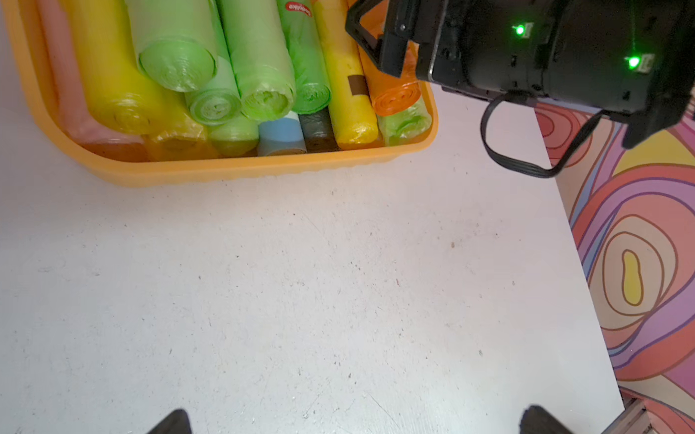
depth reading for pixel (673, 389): 53.7 cm
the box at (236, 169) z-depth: 25.4 cm
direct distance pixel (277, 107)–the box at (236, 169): 7.3 cm
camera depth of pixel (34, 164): 25.3 cm
